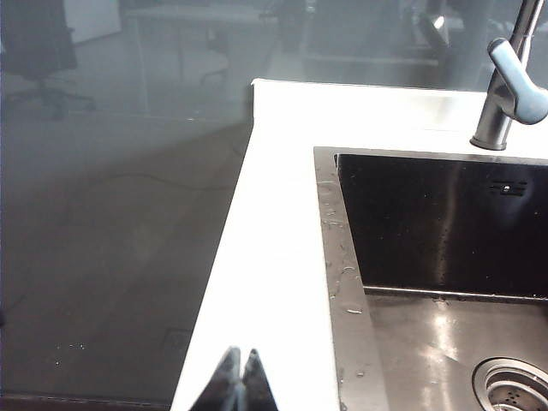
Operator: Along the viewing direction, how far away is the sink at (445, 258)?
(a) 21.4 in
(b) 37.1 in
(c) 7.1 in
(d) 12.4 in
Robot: a
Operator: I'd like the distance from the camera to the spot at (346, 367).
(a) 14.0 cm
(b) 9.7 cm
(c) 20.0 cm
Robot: c
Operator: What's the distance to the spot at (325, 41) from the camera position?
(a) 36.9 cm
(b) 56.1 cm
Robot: b
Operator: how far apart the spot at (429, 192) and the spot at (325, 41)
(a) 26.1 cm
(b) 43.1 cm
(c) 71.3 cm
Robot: a
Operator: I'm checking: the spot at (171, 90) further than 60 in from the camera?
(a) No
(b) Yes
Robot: a
